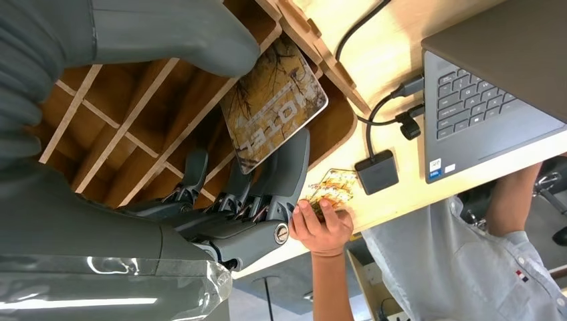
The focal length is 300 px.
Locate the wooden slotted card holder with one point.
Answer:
(106, 114)

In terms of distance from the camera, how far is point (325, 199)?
424 mm

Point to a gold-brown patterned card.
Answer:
[275, 106]
